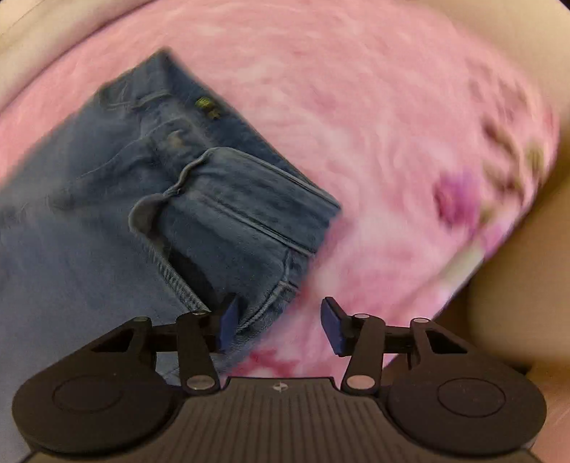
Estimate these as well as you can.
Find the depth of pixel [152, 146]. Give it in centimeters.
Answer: Close to 19cm.
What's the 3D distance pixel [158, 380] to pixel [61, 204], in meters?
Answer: Approximately 0.24m.
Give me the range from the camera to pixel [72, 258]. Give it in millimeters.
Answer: The depth is 173mm.
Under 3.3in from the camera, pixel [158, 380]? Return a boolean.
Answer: True
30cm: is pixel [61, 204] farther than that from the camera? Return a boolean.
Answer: False
